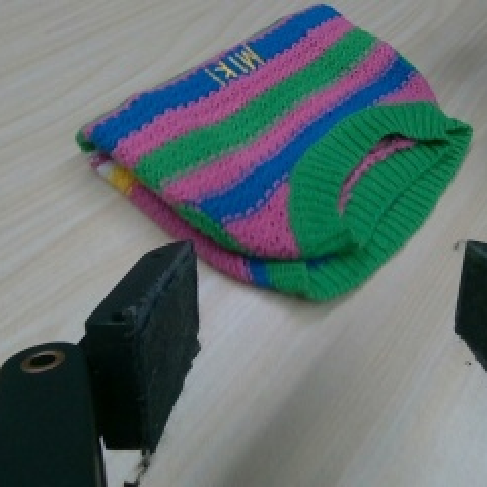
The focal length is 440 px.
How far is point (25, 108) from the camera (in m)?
0.23
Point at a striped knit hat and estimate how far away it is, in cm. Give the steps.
Pixel: (285, 155)
Edges: (197, 68), (398, 244)
Apparent size = sqrt((398 - 197)^2 + (244 - 68)^2) = 267 px
Real size ≈ 13.0 cm
Depth = focal length * real size / apparent size = 440 * 13.0 / 267 = 21.4 cm
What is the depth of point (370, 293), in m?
0.18
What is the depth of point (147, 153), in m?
0.18
